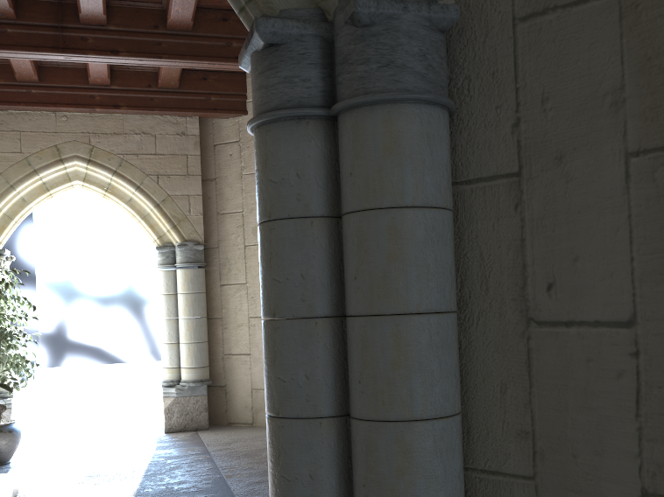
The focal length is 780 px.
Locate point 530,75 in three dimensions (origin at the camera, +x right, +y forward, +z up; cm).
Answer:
(44, 172, 38)

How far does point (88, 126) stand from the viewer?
23.7ft

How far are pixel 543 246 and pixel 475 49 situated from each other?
50cm

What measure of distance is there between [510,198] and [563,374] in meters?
0.41

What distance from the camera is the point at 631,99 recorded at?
1545 mm

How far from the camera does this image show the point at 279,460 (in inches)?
70.9

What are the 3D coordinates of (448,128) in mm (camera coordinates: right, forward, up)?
(268, 1792, 274)

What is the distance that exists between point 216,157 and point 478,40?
599 cm

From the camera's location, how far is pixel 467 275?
1.82 m

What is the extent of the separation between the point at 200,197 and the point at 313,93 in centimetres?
572

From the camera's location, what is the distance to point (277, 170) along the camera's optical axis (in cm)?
183

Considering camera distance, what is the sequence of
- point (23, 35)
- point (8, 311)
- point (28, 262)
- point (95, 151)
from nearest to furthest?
1. point (23, 35)
2. point (8, 311)
3. point (95, 151)
4. point (28, 262)

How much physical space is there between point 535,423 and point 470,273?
380 millimetres

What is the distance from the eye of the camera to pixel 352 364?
5.69 ft

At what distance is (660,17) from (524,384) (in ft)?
2.62

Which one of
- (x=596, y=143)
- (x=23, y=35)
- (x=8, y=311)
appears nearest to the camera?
(x=596, y=143)

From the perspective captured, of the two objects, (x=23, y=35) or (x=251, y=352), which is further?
(x=251, y=352)

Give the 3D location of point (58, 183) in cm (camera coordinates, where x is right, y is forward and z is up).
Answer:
(-248, 726, 58)

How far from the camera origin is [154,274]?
29.8ft

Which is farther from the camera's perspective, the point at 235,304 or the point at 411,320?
the point at 235,304

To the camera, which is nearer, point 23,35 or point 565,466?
point 565,466

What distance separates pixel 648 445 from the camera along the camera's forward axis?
148 cm

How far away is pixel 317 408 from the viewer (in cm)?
177
